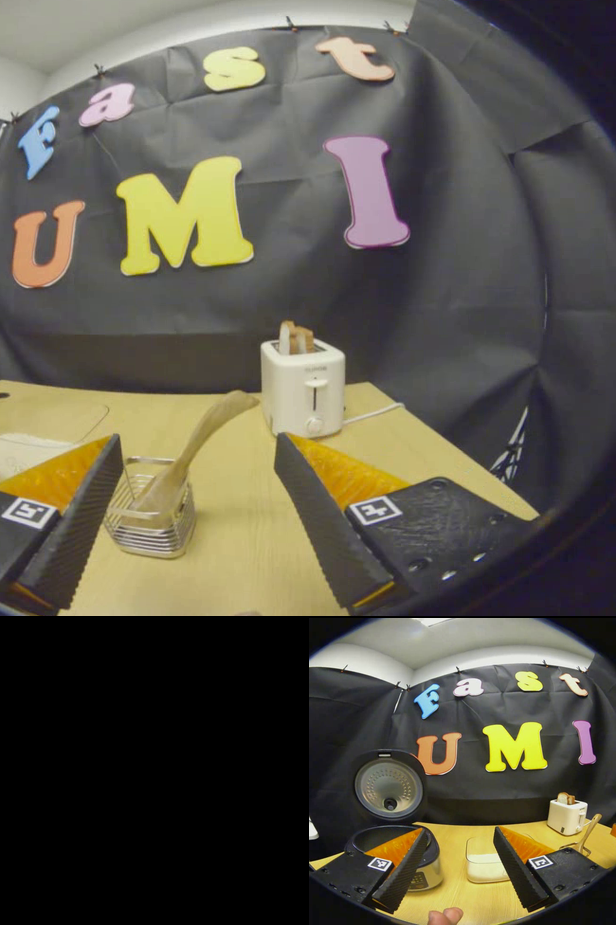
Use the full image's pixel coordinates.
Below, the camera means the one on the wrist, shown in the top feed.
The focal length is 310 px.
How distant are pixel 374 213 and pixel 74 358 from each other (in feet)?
2.897

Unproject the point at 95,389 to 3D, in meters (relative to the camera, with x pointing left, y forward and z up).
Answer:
(0.567, 0.680, -0.257)

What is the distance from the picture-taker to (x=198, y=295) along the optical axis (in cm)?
68.2

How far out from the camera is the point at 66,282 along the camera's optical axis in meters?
0.669

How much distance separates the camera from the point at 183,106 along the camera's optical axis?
693mm

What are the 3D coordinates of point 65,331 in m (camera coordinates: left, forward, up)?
(0.648, 0.657, -0.067)

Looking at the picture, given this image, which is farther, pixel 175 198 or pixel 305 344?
pixel 175 198

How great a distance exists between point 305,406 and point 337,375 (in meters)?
0.075

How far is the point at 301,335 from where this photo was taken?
22.45 inches

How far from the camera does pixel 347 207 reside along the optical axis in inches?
26.21

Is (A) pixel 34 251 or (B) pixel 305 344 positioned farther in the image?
(A) pixel 34 251

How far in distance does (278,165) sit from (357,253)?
11.58 inches

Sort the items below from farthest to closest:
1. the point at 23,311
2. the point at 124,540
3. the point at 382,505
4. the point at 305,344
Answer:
the point at 23,311
the point at 305,344
the point at 124,540
the point at 382,505

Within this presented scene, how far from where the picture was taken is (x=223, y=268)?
0.680 meters

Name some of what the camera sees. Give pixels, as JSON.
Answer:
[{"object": "wooden spoon", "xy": [197, 445]}, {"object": "wire chopstick holder", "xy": [150, 525]}]

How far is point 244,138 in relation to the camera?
683mm

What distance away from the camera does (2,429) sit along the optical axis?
0.334m

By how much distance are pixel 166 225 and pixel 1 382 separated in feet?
2.640
